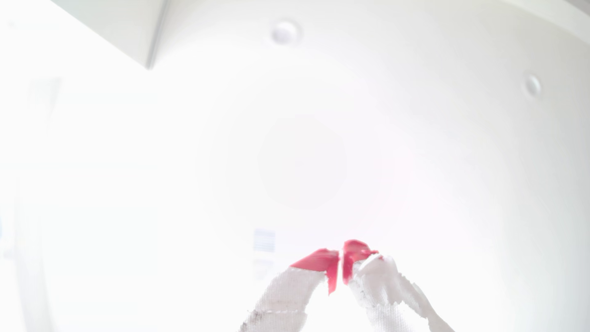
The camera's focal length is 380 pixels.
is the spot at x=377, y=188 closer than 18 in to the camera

No

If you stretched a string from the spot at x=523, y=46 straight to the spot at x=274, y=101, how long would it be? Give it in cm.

The segment joining the spot at x=523, y=46 and the spot at x=274, y=101 has a length of 66.1 cm.

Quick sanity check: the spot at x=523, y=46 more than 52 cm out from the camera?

Yes

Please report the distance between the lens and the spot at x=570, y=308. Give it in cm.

The z-distance from the camera to the spot at x=570, y=308 is 81.0 cm.

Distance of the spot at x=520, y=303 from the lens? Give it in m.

The z-distance from the camera to the spot at x=520, y=303 is 0.792 m.

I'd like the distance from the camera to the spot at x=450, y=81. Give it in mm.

In this image, the depth of the spot at x=450, y=81 is roughly 785 mm.

